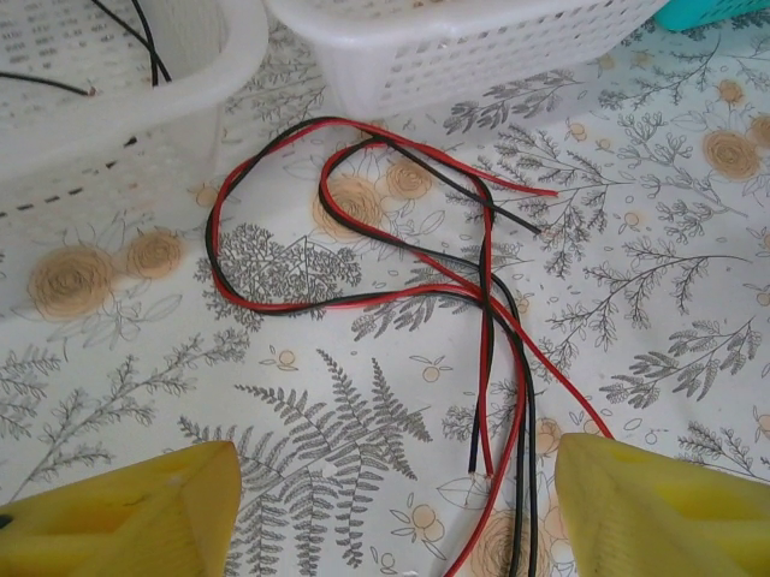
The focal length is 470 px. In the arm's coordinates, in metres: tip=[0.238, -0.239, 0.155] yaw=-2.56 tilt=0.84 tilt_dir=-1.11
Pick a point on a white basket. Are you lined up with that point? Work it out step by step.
White basket: pixel (394, 57)
Where the gripper would land, going straight down: (357, 470)
Offset right in the picture: about 0.008 m
Offset up in the picture: about 0.162 m
Picture right, in the arm's axes = (cos(yaw), sin(yaw)) = (cos(-2.56), sin(-2.56)) = (-0.836, -0.549)
Picture up, in the arm's axes = (-sin(yaw), cos(yaw)) = (0.549, -0.836)
Move = offset right * picture right + offset up * picture up = 0.008 * (-0.836, -0.549) + 0.162 * (0.549, -0.836) = (0.082, -0.140) m
New position = tip + move = (0.238, -0.239) + (0.082, -0.140) = (0.320, -0.379) m
Distance to move = sqrt(0.082^2 + (-0.140)^2) = 0.162 m
Lined up (within 0.02 m)? 0.162 >= 0.02, so no
